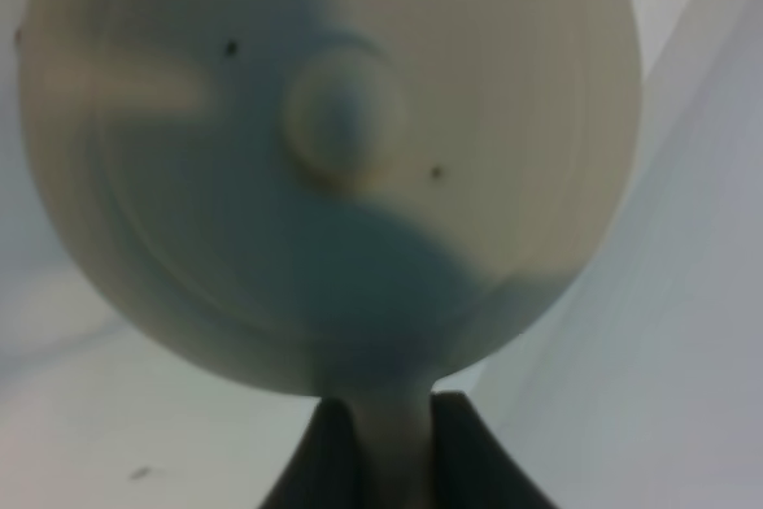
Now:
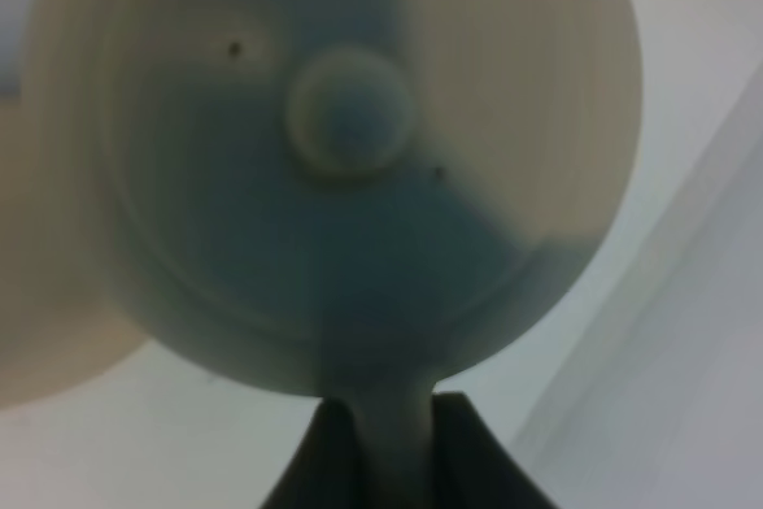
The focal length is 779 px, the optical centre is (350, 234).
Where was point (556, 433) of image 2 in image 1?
out of view
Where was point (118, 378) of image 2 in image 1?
out of view
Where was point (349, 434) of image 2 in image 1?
on the gripper
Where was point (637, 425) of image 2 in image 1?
hidden
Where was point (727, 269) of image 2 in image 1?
[611, 325]
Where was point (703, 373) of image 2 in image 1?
[594, 440]
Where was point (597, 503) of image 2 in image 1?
out of view
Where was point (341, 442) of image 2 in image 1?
on the gripper
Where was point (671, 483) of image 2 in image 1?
out of view
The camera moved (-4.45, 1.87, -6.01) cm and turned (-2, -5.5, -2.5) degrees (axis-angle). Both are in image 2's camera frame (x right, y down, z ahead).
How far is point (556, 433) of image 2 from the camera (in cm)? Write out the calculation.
Match in image 1: out of view, so can't triangulate
Depth by eye: about 49.4 cm
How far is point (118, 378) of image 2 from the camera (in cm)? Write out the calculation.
Match in image 1: out of view, so can't triangulate
Depth by eye: about 27.7 cm
